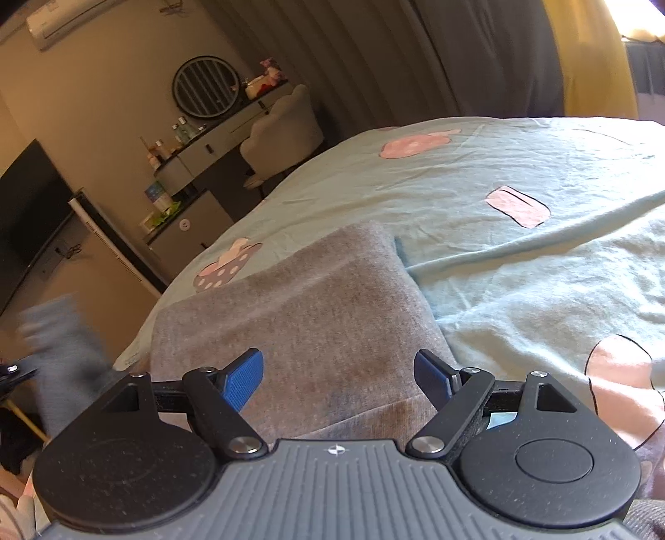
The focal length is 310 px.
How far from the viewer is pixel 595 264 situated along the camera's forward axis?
15.9 centimetres

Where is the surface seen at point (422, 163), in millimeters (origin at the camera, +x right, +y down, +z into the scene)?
(121, -175, 407)

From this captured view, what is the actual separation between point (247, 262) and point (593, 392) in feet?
1.458

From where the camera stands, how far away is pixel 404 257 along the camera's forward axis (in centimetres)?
26.9

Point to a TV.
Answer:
(29, 208)

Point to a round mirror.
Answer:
[206,87]

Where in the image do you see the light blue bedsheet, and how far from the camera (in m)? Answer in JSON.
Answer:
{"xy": [520, 266], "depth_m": 0.198}

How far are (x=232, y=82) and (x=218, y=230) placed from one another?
1.040m

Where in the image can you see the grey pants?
[316,316]

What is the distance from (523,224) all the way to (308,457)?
9.74 inches

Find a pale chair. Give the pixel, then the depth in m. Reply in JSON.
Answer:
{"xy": [283, 133], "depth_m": 1.317}

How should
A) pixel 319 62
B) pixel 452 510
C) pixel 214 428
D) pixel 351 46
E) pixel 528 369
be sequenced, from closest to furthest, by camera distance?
pixel 452 510 < pixel 214 428 < pixel 528 369 < pixel 351 46 < pixel 319 62

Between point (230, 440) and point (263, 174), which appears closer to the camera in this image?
point (230, 440)

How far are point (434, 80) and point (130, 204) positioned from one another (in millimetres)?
1695

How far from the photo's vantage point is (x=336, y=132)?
1.605m

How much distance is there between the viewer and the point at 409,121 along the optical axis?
3.966ft

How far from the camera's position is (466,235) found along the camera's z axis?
0.246 m

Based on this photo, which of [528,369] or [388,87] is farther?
[388,87]

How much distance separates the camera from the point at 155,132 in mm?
1441

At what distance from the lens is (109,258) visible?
1.514 metres

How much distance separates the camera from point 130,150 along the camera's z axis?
54.59 inches

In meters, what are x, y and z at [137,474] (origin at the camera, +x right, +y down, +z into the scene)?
(-0.038, 0.036, 0.041)
